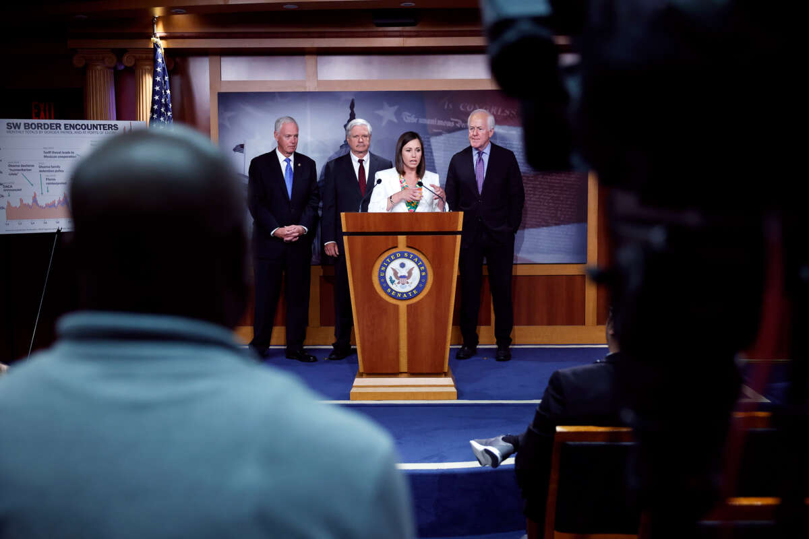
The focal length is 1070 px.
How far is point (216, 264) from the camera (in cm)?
319.2
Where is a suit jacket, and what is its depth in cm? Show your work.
Pixel: (565, 409)
Opposite edges: (526, 514), (616, 352)
Apparent span = sqrt((616 - 526)**2 + (514 - 352)**2) = 185 px
True span ~ 80.1 cm
Depth = focal length * true span / apparent span = 1070 * 80.1 / 185 = 463.3 cm
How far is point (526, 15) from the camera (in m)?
3.354
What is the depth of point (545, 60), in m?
3.365
